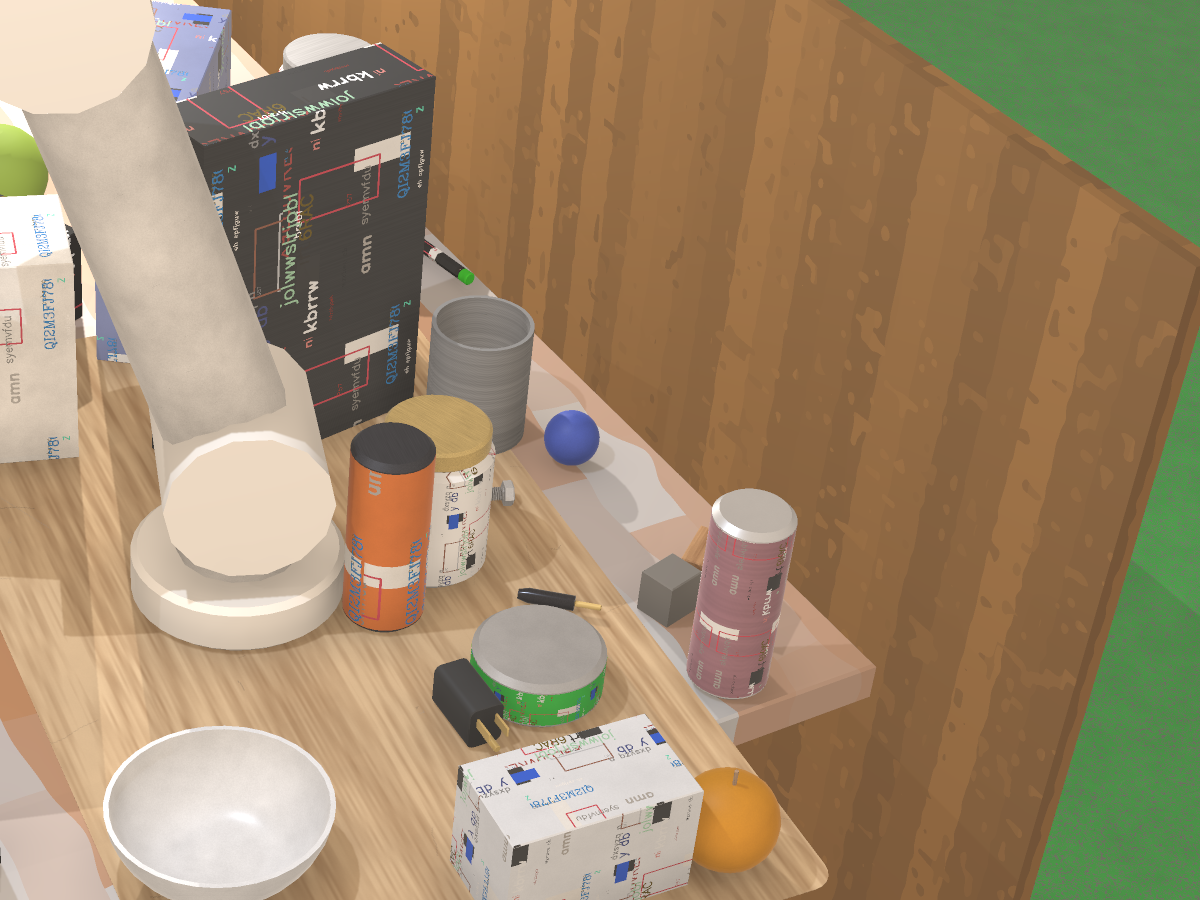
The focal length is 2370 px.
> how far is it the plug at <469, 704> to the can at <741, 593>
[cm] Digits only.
18
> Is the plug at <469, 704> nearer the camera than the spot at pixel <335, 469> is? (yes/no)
Yes.
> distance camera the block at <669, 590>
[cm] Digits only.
154
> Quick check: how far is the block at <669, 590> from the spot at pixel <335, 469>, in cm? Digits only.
27
